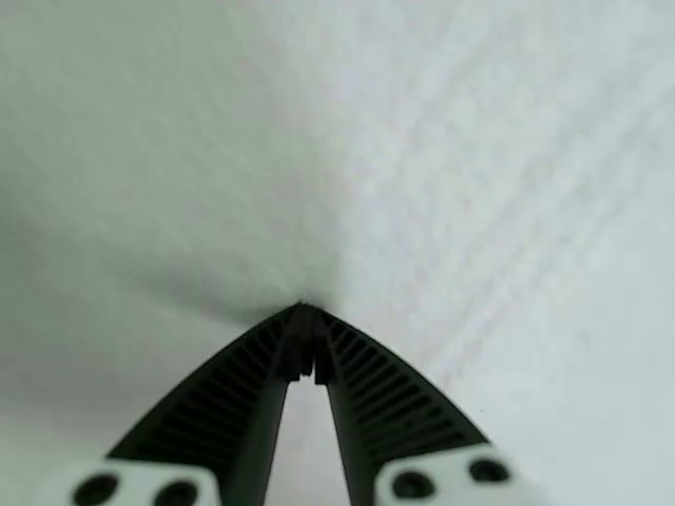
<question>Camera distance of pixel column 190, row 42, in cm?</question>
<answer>10.1 cm</answer>
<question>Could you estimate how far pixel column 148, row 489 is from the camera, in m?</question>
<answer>0.070 m</answer>
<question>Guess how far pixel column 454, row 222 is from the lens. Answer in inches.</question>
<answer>5.3 in</answer>
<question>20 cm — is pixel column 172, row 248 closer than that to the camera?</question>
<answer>yes</answer>
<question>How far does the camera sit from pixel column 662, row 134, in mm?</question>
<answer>131 mm</answer>
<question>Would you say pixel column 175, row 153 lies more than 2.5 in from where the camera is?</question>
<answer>yes</answer>
